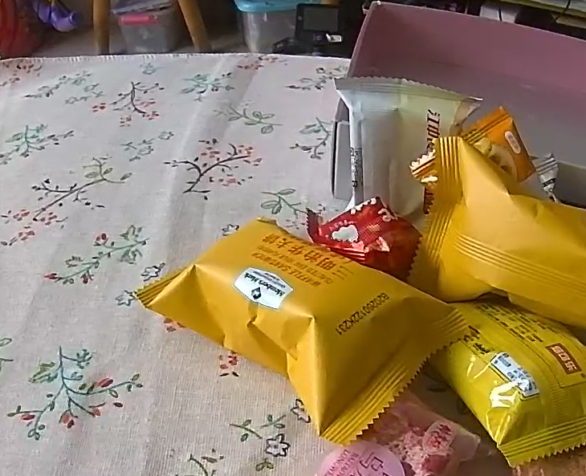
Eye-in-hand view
depth separation the spot at pixel 357,356 to the spot at pixel 205,34 (inches):
38.4
depth to the spot at pixel 382,218 (inches):
9.7
farther of the spot at pixel 112,433 and the spot at pixel 235,169:
spot at pixel 235,169
lens-to-spot at pixel 520,249 distance (inches):
8.2
the spot at pixel 42,376 distance from viewpoint (inches):
9.2
Euclidean the spot at pixel 112,433–the spot at pixel 382,218 (inches):
5.4
